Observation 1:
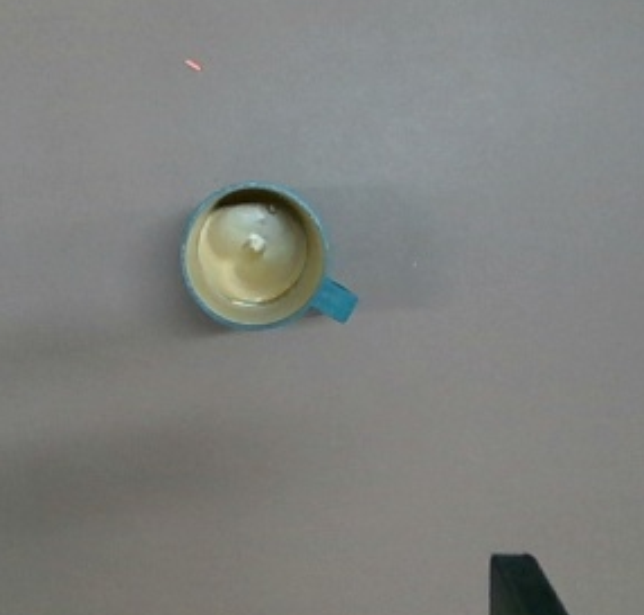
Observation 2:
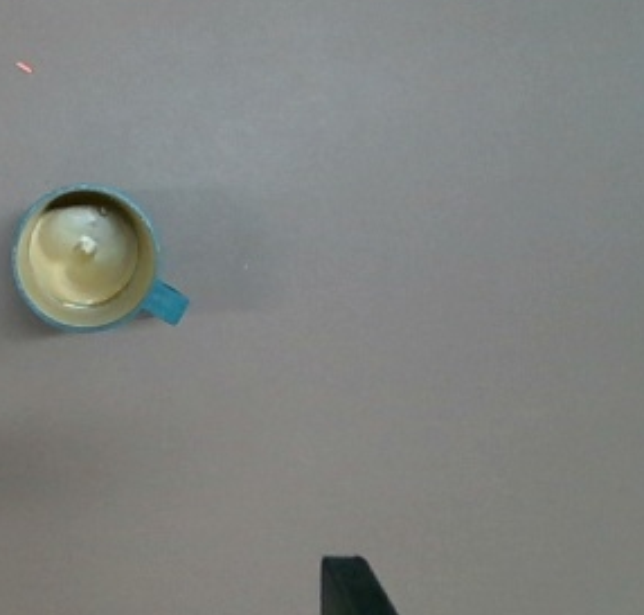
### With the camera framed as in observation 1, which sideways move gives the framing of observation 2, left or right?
right

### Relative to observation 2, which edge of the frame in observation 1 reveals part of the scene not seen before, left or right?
left

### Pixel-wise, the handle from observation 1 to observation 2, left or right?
left

